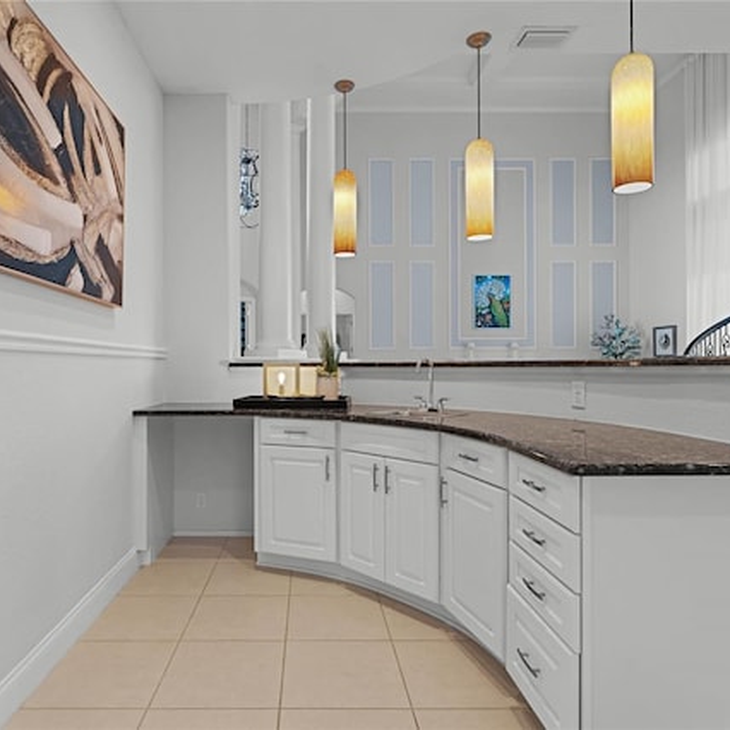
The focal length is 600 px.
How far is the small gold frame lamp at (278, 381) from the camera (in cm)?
352.7
